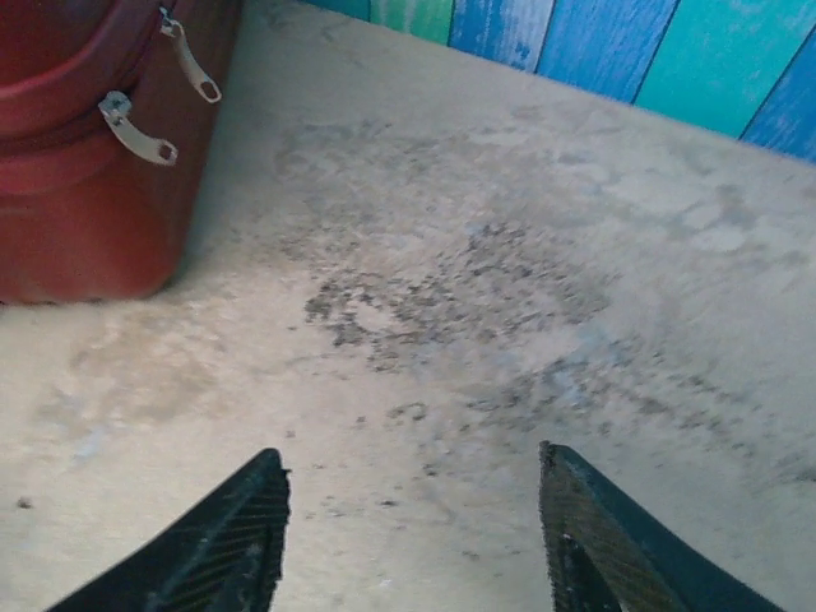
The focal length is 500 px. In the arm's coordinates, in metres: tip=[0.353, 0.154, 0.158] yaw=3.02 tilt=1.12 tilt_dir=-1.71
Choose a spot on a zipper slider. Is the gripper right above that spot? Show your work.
Zipper slider: at (160, 152)
Going straight down, the gripper lands at: (406, 584)
Offset right in the image ~ -0.116 m
Offset up in the image ~ 0.160 m
Image right, in the arm's axes = (cos(yaw), sin(yaw)) = (cos(3.02), sin(3.02)) = (-0.993, 0.121)
Image up, in the arm's axes = (-sin(yaw), cos(yaw)) = (-0.121, -0.993)
Move = offset right * image right + offset up * image up = -0.116 * (-0.993, 0.121) + 0.160 * (-0.121, -0.993) = (0.096, -0.173) m
Goal = tip + move = (0.353, 0.154) + (0.096, -0.173) = (0.449, -0.019) m
Distance to move = sqrt(0.096**2 + (-0.173)**2) = 0.198 m
Lined up (within 0.02 m)? 0.198 >= 0.02, so no
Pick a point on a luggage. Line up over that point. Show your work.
Luggage: at (111, 94)
Going straight down, the gripper lands at: (406, 584)
Offset right in the image ~ -0.128 m
Offset up in the image ~ 0.164 m
Image right, in the arm's axes = (cos(yaw), sin(yaw)) = (cos(3.02), sin(3.02)) = (-0.993, 0.121)
Image up, in the arm's axes = (-sin(yaw), cos(yaw)) = (-0.121, -0.993)
Move = offset right * image right + offset up * image up = -0.128 * (-0.993, 0.121) + 0.164 * (-0.121, -0.993) = (0.107, -0.178) m
Goal = tip + move = (0.353, 0.154) + (0.107, -0.178) = (0.460, -0.024) m
Distance to move = sqrt(0.107**2 + (-0.178)**2) = 0.208 m
Lined up before moving (within 0.02 m)? 0.208 >= 0.02, so no
